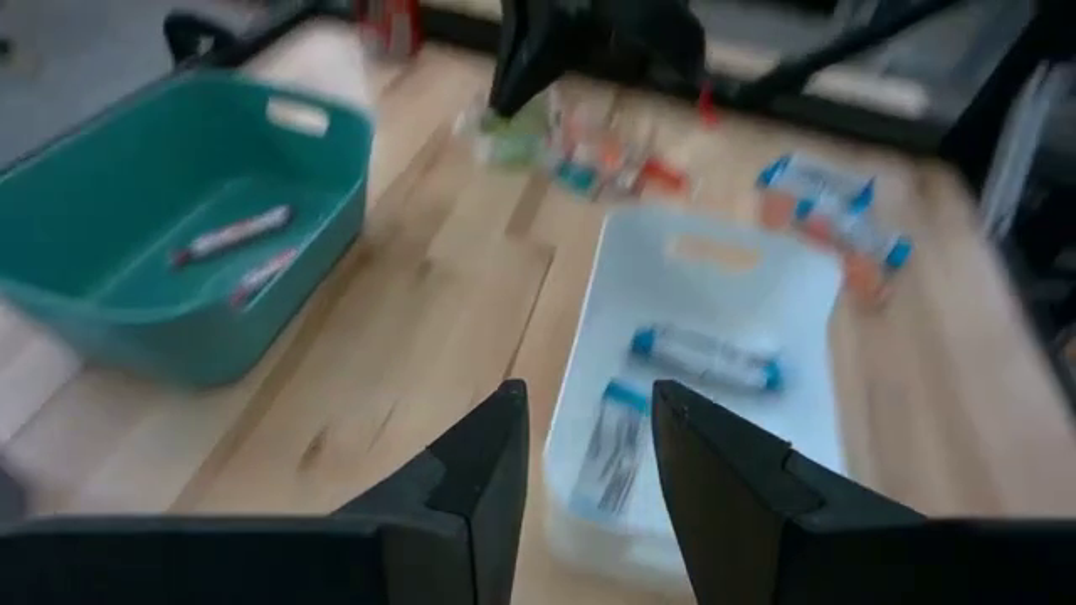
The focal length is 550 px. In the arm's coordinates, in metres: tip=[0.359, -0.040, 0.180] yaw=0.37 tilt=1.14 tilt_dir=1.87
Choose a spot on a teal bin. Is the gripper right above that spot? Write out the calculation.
Teal bin: pixel (219, 148)
Where the gripper would land: below the image
Error right in the image ≈ -0.226 m
Error up in the image ≈ 0.294 m
Image right, in the arm's axes = (cos(yaw), sin(yaw)) = (cos(0.37), sin(0.37)) = (0.932, 0.362)
Image up, in the arm's axes = (-sin(yaw), cos(yaw)) = (-0.362, 0.932)
Move = error right × image right + error up × image up = -0.226 × (0.932, 0.362) + 0.294 × (-0.362, 0.932) = (-0.317, 0.192) m
New position = tip + move = (0.359, -0.040) + (-0.317, 0.192) = (0.042, 0.152) m
Distance to move = √((-0.317)² + 0.192²) = 0.371 m
Lined up (within 0.02 m)? 0.371 ≥ 0.02, so no
